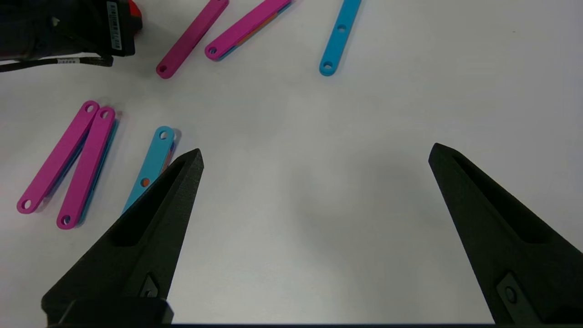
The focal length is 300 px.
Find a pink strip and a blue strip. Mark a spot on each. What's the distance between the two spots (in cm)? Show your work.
Pink strip: at (84, 176), depth ~ 29.1 cm
Blue strip: at (329, 67), depth ~ 31.4 cm
Offset across the image ~ 27.0 cm
Depth offset = 31.4 - 29.1 = 2.3 cm
Straight-line distance = sqrt(offset across the image**2 + depth offset**2) = sqrt(27.0**2 + 2.3**2) = 27.1 cm
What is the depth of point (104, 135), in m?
0.302
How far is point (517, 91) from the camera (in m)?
0.293
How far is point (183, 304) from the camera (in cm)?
25.8
